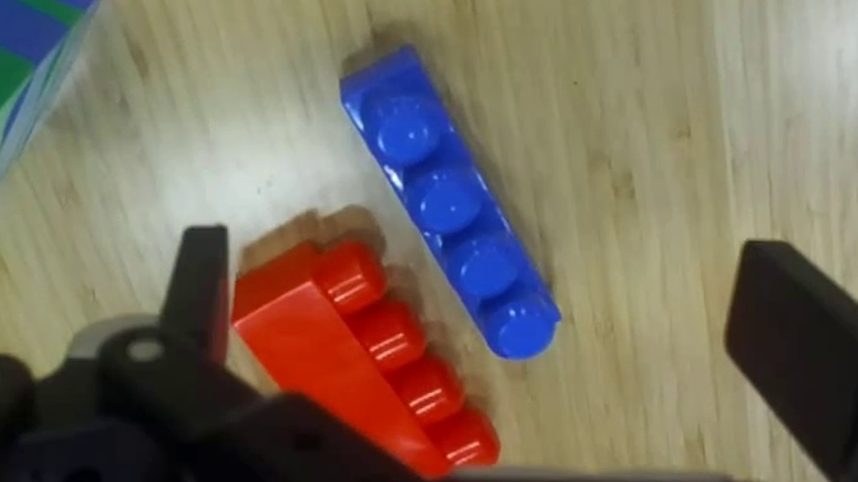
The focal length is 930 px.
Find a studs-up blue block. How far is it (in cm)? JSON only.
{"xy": [389, 96], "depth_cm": 32.3}
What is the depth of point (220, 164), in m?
0.367
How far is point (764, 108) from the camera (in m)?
0.356
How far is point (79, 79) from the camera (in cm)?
35.3
